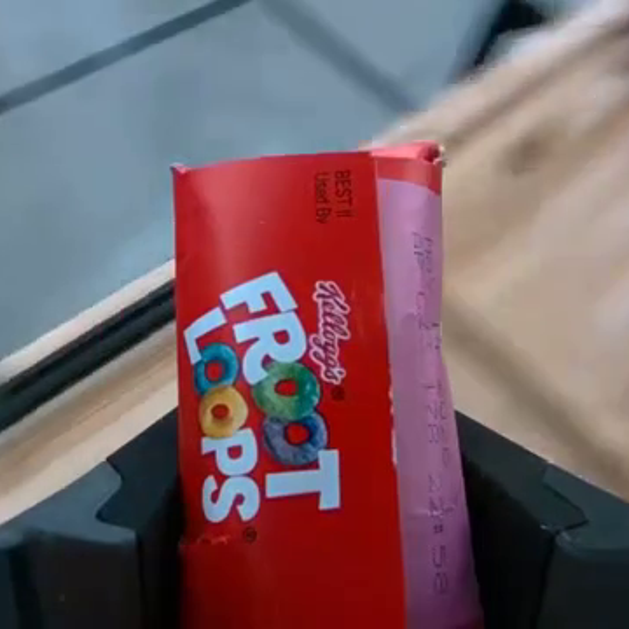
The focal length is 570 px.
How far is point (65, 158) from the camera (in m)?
1.601
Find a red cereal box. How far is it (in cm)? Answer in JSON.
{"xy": [327, 533], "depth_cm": 6.5}
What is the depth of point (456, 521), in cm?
6.9
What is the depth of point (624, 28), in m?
0.338
